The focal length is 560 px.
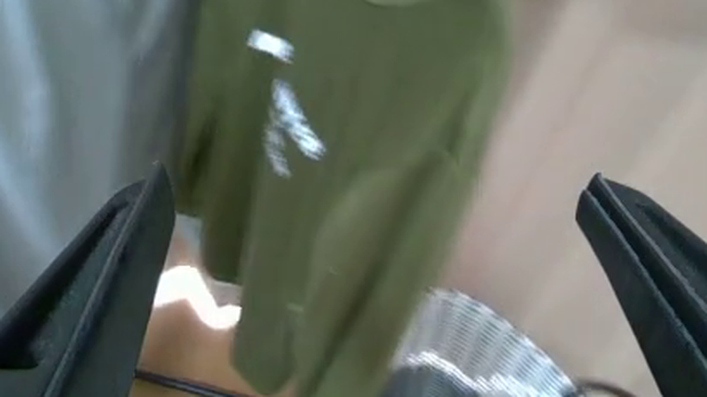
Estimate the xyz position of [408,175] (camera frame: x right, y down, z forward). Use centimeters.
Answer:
(3.4, -1.4, 35.1)

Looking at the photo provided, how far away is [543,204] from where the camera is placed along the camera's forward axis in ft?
3.041

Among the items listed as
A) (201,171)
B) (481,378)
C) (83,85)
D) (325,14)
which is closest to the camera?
(325,14)

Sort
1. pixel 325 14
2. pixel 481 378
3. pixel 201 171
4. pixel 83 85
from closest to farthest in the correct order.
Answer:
pixel 325 14, pixel 83 85, pixel 201 171, pixel 481 378

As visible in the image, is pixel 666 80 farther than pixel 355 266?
Yes

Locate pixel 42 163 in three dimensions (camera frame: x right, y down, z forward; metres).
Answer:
(-0.296, -0.034, 0.524)

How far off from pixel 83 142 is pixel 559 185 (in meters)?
0.683

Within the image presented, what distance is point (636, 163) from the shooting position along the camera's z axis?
82.7 cm

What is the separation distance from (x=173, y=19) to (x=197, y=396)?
0.781m

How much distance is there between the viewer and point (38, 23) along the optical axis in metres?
0.442

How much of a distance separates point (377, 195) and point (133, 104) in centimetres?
32.9

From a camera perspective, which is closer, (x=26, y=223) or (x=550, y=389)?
(x=26, y=223)

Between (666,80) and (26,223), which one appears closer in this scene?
(26,223)

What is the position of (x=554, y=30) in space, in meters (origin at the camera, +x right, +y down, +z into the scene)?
(0.257, -0.217, 0.735)

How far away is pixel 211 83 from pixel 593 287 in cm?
76.3

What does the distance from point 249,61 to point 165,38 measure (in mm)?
92

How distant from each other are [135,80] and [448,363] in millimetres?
655

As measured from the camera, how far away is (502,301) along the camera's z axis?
111.3 cm

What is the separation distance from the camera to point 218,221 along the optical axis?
72.0 cm

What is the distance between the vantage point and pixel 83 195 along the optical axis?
59.6cm

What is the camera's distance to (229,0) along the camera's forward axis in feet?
1.747

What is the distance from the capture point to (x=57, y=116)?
1.667 ft

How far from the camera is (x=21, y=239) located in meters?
0.568
